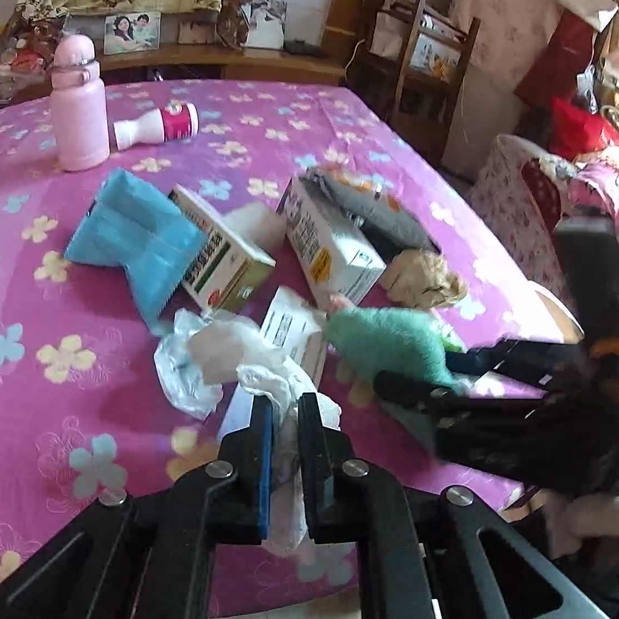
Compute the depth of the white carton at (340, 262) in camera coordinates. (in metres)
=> 0.221 metres
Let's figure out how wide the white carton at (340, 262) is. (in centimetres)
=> 4.9 centimetres
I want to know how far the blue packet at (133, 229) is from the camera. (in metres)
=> 0.218 metres
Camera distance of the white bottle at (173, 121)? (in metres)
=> 0.363 metres
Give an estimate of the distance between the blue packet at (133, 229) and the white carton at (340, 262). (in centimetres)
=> 14.4 centimetres
